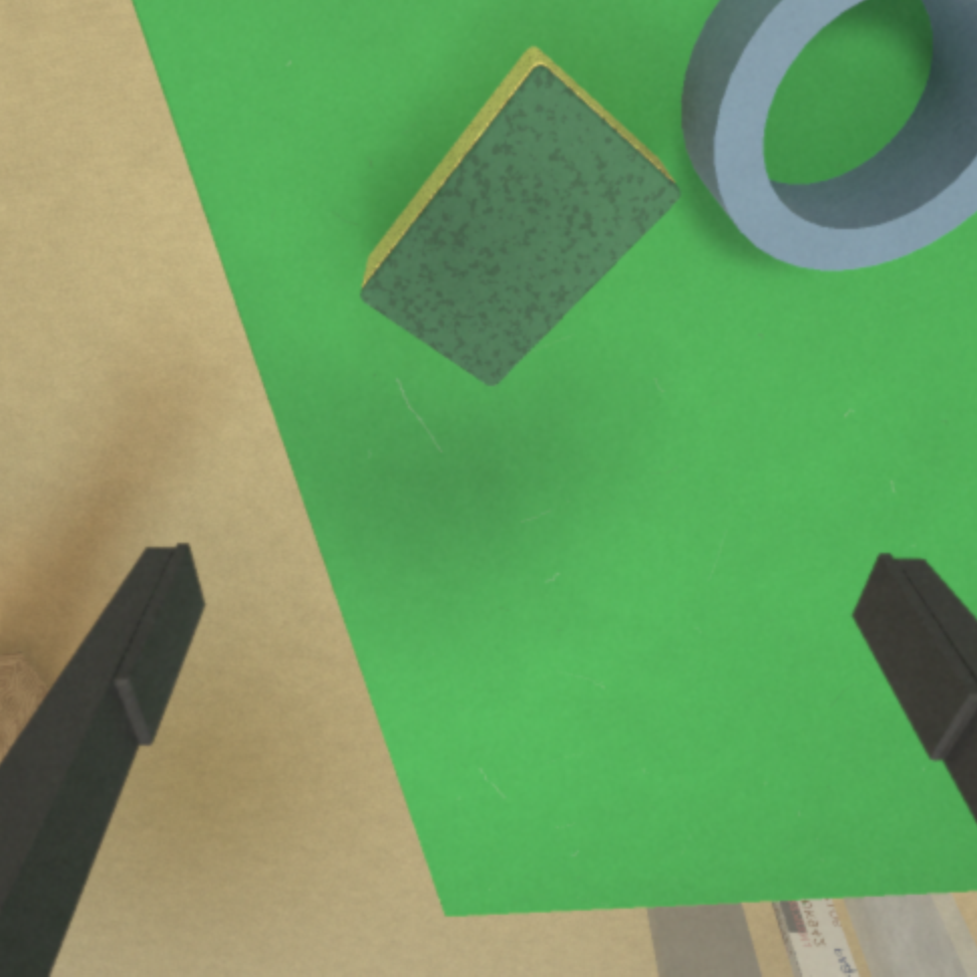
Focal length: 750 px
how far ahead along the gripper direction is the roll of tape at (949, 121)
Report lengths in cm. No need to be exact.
21 cm.
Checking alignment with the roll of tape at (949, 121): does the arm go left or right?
Right.
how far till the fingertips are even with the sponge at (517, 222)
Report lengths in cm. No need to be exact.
20 cm.
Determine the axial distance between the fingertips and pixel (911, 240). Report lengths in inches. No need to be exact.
7 in.
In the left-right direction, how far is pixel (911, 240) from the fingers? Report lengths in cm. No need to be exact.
15 cm to the right.
